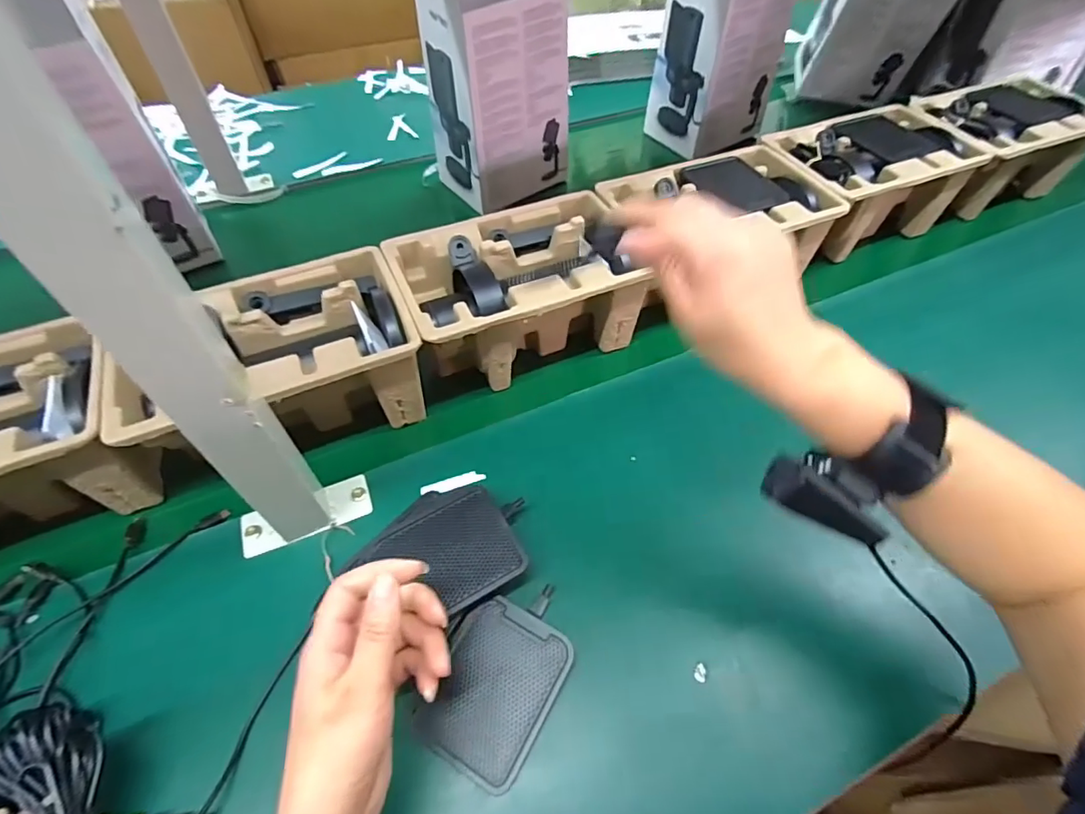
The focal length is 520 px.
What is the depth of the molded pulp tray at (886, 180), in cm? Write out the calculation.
Opposite edges: (762, 138), (992, 157)
Actual span ≈ 28.7 cm
Span in pixels = √((992 - 762)² + (157 - 138)²) = 231 px
Distance from the camera = focal length × actual span / span in pixels = 520 × 28.7 / 231 = 64.6 cm
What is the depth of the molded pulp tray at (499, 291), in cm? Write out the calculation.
Opposite edges: (430, 351), (649, 274)
Actual span ≈ 23.1 cm
Span in pixels = √((649 - 430)² + (351 - 274)²) = 232 px
Distance from the camera = focal length × actual span / span in pixels = 520 × 23.1 / 232 = 51.8 cm
